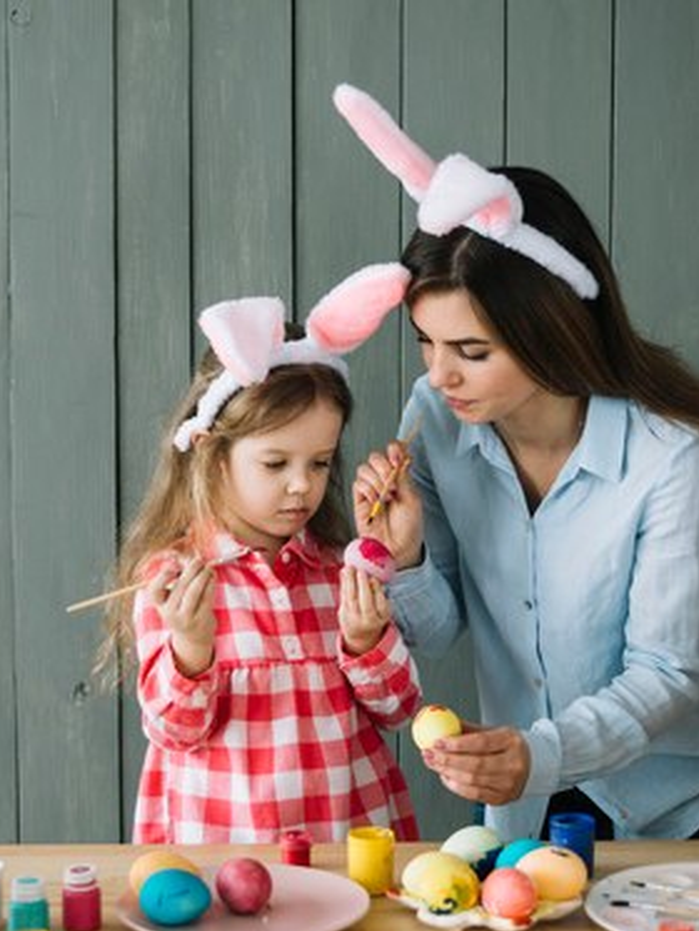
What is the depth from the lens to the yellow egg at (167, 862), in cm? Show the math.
Edge pixels: (128, 886), (194, 863)
Actual size across the line of sight ≈ 7.2 cm
Size in the image = √((194 − 128)² + (886 − 863)²) = 70 px
Focal length ≈ 1550 px
Distance from the camera = focal length × actual size / size in the image = 1550 × 7.2 / 70 = 159.4 cm
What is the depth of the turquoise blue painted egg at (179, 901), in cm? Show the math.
Edge pixels: (137, 898), (212, 898)
Actual size across the line of sight ≈ 7.3 cm
Size in the image = 212 − 137 = 75 px
Distance from the camera = focal length × actual size / size in the image = 1550 × 7.3 / 75 = 150.9 cm
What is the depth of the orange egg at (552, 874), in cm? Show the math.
Edge pixels: (516, 869), (587, 869)
Actual size across the line of sight ≈ 7.1 cm
Size in the image = 587 − 516 = 71 px
Distance from the camera = focal length × actual size / size in the image = 1550 × 7.1 / 71 = 155.0 cm
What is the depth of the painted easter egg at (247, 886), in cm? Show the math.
Edge pixels: (243, 856), (243, 916)
Actual size across the line of sight ≈ 5.9 cm
Size in the image = 916 − 856 = 60 px
Distance from the camera = focal length × actual size / size in the image = 1550 × 5.9 / 60 = 152.4 cm
